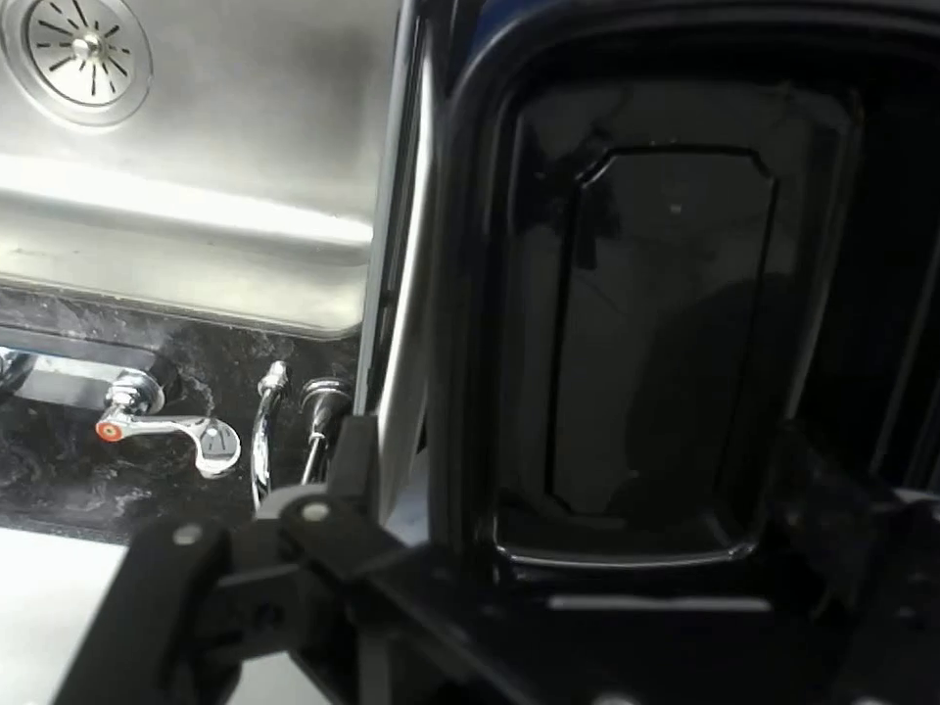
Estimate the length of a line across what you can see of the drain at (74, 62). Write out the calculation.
True span ≈ 11.2 cm
Opposite edges: (10, 62), (150, 62)
Span in the image = 150 - 10 = 140 px
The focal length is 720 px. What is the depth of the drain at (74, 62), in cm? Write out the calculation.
Depth = focal length × true span / span in the image = 720 × 11.2 / 140 = 57.6 cm
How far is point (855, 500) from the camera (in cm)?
12.8
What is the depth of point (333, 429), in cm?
53.5
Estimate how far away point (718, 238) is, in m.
0.226
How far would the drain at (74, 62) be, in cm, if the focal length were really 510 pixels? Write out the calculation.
Depth = focal length × true span / span in the image = 510 × 11.2 / 140 = 40.8 cm
